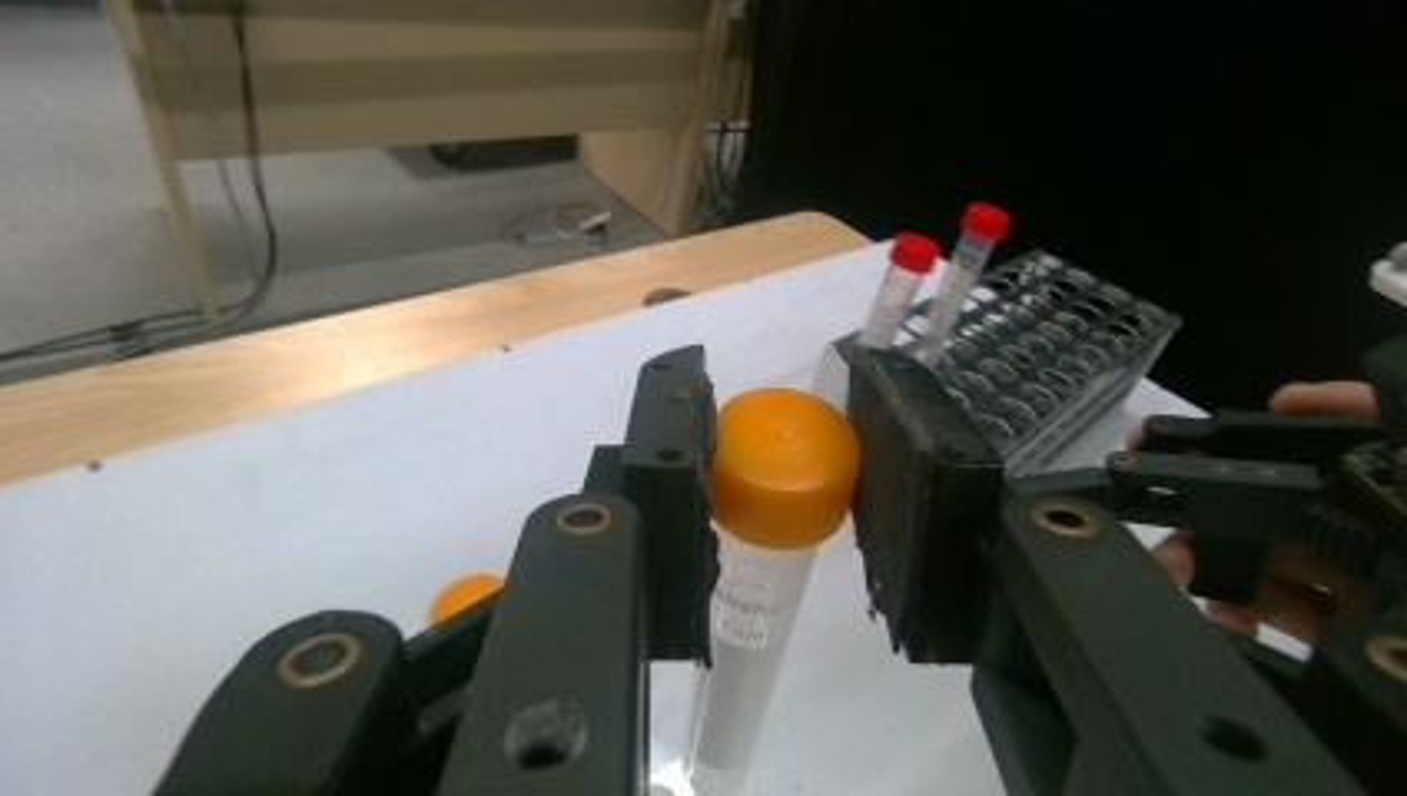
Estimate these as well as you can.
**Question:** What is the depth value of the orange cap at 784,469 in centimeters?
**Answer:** Roughly 11.1 cm

